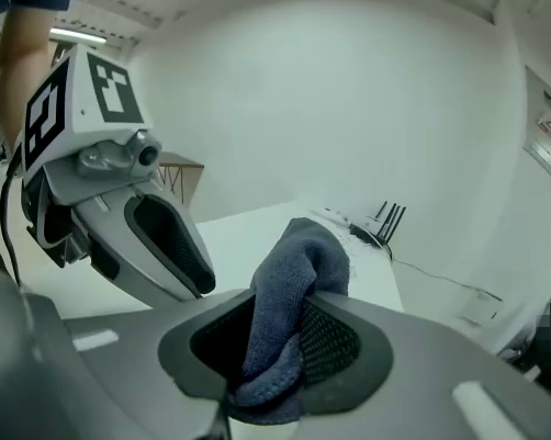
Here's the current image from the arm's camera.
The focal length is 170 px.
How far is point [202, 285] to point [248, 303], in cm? 6.3 centimetres
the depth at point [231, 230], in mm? 483 millimetres
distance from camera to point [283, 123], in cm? 101.8 centimetres
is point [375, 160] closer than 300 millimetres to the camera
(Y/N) N
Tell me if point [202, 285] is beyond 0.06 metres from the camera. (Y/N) Y
